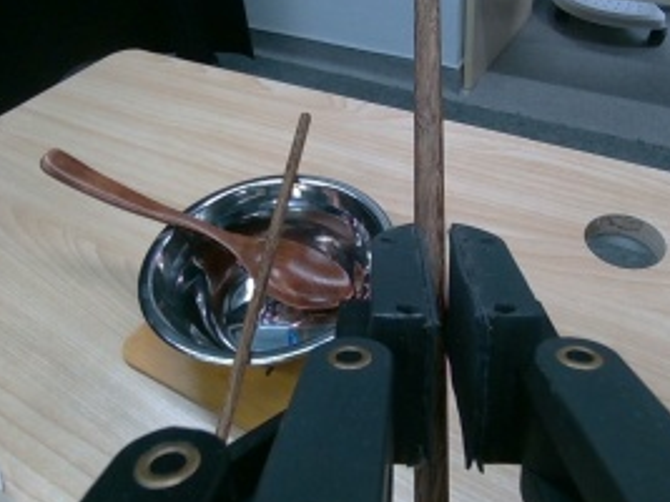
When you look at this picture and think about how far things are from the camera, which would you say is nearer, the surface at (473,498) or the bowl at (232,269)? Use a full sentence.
Comparing the surface at (473,498) with the bowl at (232,269), the nearer to the camera is the surface at (473,498).

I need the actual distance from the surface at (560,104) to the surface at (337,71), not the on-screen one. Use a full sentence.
distance from the surface at (560,104) to the surface at (337,71) is roughly 69.9 centimeters

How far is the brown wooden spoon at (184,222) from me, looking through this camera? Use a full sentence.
The camera is separated from the brown wooden spoon at (184,222) by 31.5 centimeters.

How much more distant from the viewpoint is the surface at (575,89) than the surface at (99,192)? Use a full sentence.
The extra depth of the surface at (575,89) over the surface at (99,192) is 120.1 centimeters.

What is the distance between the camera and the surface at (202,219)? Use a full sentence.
From the lens, the surface at (202,219) is about 32.8 centimeters away.

